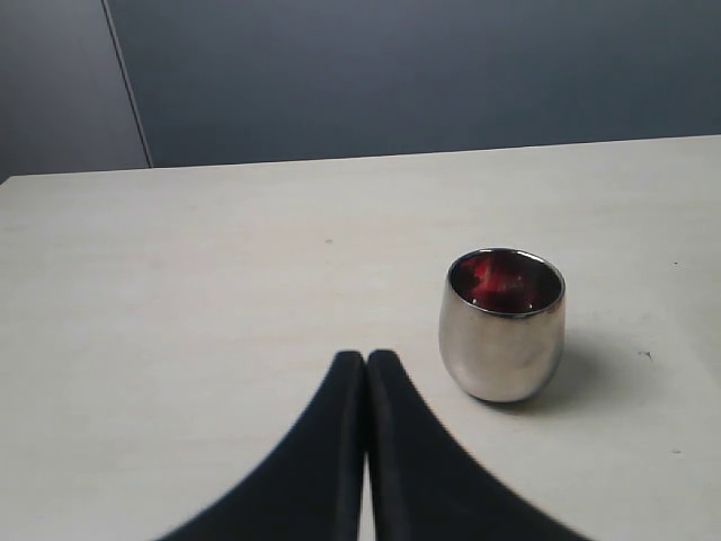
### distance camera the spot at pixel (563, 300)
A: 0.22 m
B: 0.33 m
B

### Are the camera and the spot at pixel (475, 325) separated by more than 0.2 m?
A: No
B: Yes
B

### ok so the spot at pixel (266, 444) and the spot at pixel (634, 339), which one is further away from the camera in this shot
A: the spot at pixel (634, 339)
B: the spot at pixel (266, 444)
A

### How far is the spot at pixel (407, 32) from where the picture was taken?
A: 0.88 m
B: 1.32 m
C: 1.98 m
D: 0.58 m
A

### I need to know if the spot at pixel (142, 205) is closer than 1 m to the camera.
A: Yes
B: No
A

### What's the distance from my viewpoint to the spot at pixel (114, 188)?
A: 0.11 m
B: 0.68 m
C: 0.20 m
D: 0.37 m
B

